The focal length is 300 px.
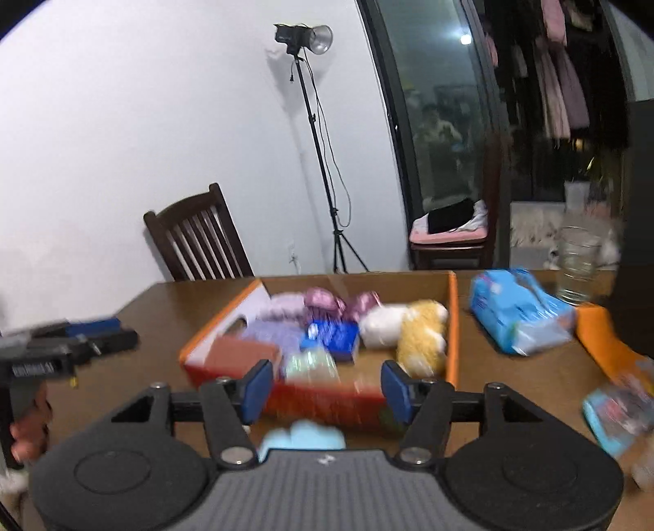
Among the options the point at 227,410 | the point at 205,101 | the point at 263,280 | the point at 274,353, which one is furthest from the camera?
the point at 205,101

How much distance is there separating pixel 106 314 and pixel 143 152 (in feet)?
1.830

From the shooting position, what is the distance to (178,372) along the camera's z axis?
45.4 centimetres

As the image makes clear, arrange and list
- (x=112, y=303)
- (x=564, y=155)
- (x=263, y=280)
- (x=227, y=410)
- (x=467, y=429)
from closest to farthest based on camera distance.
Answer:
(x=227, y=410) → (x=467, y=429) → (x=263, y=280) → (x=112, y=303) → (x=564, y=155)

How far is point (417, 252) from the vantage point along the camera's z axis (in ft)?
4.866

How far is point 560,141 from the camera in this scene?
2050 millimetres

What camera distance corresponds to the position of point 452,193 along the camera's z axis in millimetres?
1762

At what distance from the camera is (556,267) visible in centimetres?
161.5

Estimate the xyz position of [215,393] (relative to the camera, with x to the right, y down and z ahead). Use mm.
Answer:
(-36, 32, 90)

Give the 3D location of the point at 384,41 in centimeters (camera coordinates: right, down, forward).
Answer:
(33.0, -148.3, 128.8)

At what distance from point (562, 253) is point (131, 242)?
1111 millimetres

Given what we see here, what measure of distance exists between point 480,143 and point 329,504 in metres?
1.991

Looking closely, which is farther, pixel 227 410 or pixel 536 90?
pixel 536 90

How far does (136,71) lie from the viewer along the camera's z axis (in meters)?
0.704

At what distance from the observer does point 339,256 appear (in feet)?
6.266

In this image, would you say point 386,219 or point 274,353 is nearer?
point 274,353

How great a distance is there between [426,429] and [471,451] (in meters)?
0.015

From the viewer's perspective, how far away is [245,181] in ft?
4.441

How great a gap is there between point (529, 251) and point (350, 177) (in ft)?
5.111

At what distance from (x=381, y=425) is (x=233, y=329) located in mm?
278

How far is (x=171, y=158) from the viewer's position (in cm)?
94.5

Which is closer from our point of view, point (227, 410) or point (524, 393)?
point (227, 410)

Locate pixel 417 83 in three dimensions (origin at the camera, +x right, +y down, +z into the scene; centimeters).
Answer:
(52.9, -125.4, 141.6)
